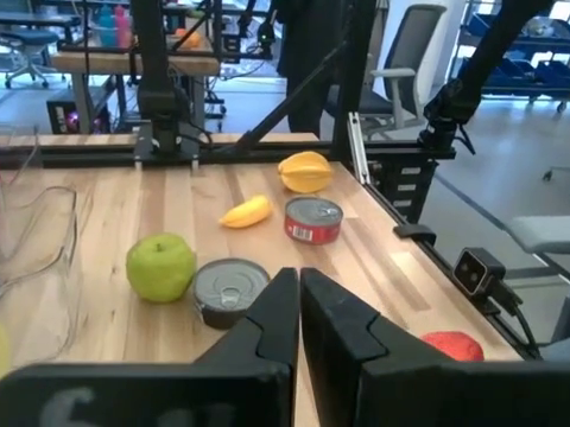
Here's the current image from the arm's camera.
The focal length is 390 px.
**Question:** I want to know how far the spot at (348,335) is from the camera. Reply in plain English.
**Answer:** Approximately 6.8 cm.

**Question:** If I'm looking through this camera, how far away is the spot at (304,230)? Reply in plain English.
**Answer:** Close to 54.4 cm.

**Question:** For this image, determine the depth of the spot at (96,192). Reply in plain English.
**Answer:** That's 63.0 cm.

